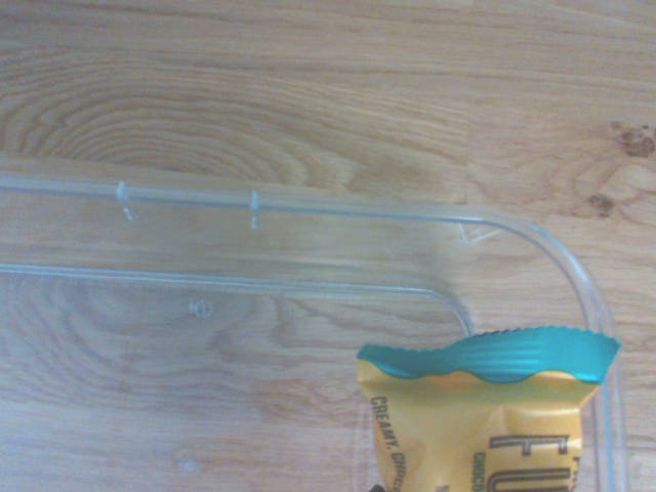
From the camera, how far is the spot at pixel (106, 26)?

Approx. 277 millimeters

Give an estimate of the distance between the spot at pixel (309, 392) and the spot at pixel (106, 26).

Approx. 182 millimeters

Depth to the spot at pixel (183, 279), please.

Approx. 254 millimeters

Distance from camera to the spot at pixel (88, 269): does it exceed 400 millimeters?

No

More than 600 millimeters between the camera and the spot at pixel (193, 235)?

No

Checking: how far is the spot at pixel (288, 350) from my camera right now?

Approx. 252 millimeters

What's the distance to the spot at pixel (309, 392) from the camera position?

Approx. 249 millimeters

